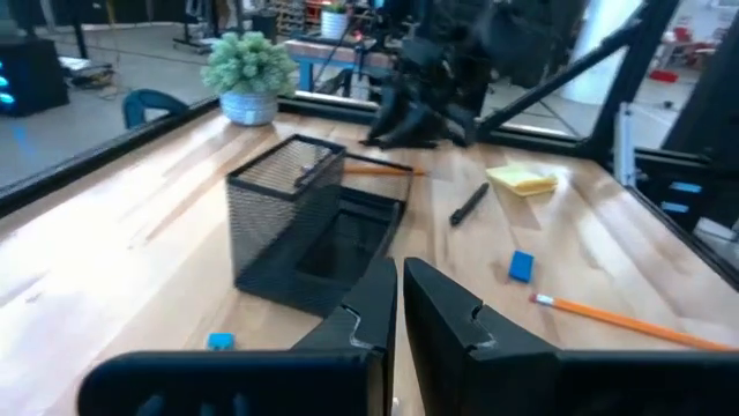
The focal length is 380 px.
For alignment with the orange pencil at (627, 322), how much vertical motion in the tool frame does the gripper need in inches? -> down by 5.9 in
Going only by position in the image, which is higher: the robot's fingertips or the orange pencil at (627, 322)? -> the robot's fingertips
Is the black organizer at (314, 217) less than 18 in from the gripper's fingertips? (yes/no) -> yes
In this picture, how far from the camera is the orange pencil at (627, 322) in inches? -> 12.9 in
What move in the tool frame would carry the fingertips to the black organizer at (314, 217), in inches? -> left by 2.3 in, then down by 2.1 in, then forward by 7.5 in
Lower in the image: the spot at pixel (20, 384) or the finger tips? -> the spot at pixel (20, 384)
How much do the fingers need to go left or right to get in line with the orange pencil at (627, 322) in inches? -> right by 8.5 in
